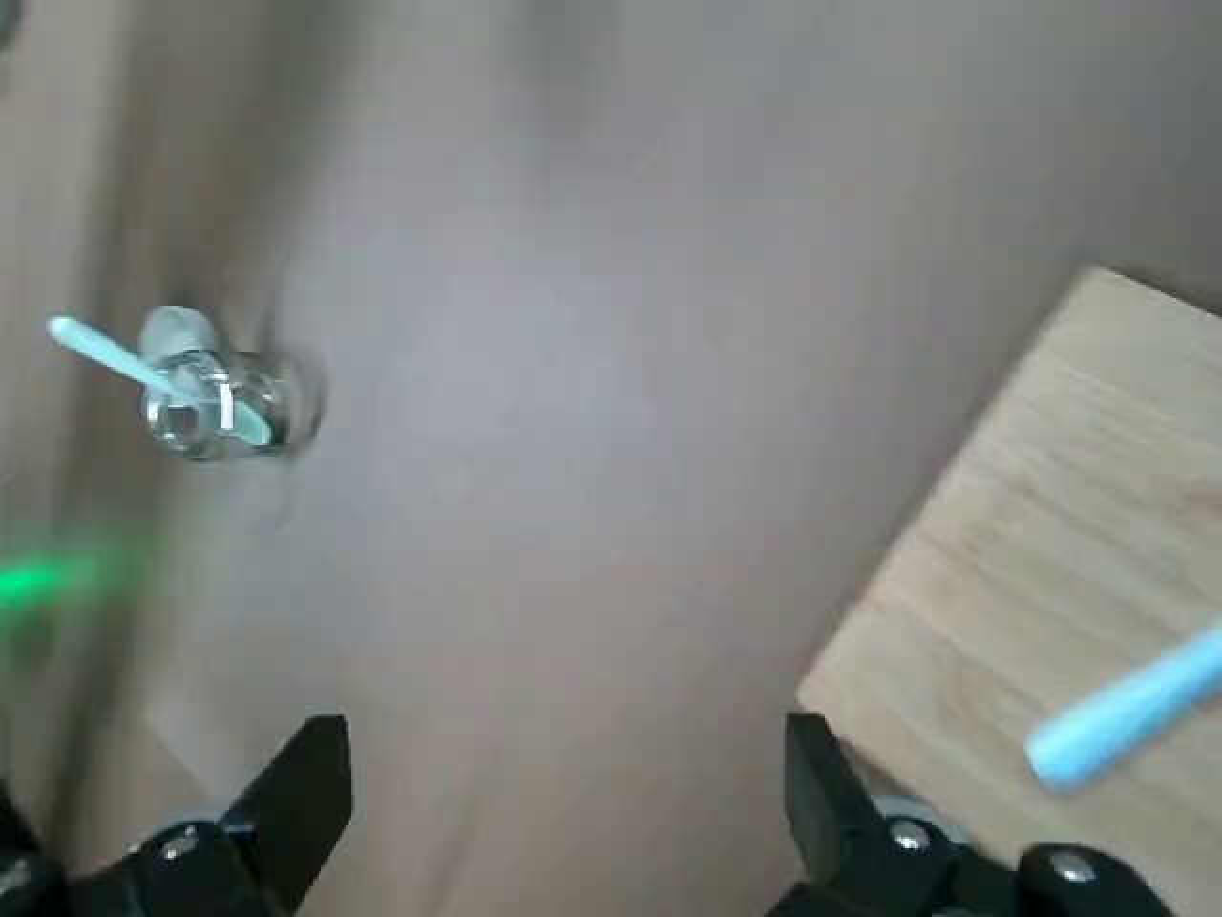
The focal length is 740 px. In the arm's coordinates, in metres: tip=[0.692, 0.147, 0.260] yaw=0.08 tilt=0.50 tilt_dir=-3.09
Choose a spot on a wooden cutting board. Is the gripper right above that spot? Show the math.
Wooden cutting board: at (1058, 558)
Spot straight below the gripper: (834, 524)
Gap right in the picture ≈ 0.098 m
Gap up in the picture ≈ -0.004 m
Picture right, in the arm's axes = (cos(yaw), sin(yaw)) = (cos(0.08), sin(0.08)) = (0.997, 0.080)
Picture up, in the arm's axes = (-sin(yaw), cos(yaw)) = (-0.080, 0.997)
Move = gap right · picture right + gap up · picture up = 0.098 · (0.997, 0.080) + (-0.004) · (-0.080, 0.997) = (0.098, 0.004) m
Target = tip + move = (0.692, 0.147) + (0.098, 0.004) = (0.790, 0.151) m
Length of the move = √(0.098² + 0.004²) = 0.098 m
Lined up (within 0.02 m)? 0.098 ≥ 0.02, so no
